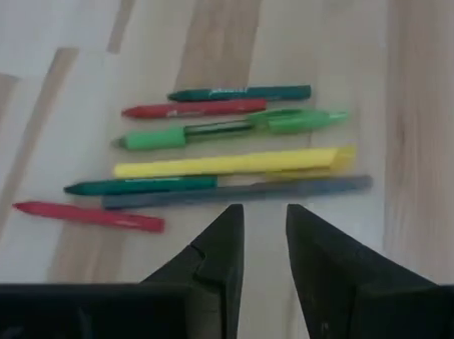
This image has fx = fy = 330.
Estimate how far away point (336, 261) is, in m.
0.067
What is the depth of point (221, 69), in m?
0.213
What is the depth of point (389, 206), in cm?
18.1
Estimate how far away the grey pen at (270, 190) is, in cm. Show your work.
True span: about 15.3 cm
Endpoints: (102, 202), (371, 183)
Span in the image = sqrt((371 - 102)^2 + (202 - 183)^2) = 270 px
Depth = focal length * true span / span in the image = 330 * 15.3 / 270 = 18.7 cm
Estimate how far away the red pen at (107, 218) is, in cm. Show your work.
True span: about 8.9 cm
Endpoints: (13, 205), (164, 226)
Span in the image = sqrt((164 - 13)^2 + (226 - 205)^2) = 152 px
Depth = focal length * true span / span in the image = 330 * 8.9 / 152 = 19.3 cm
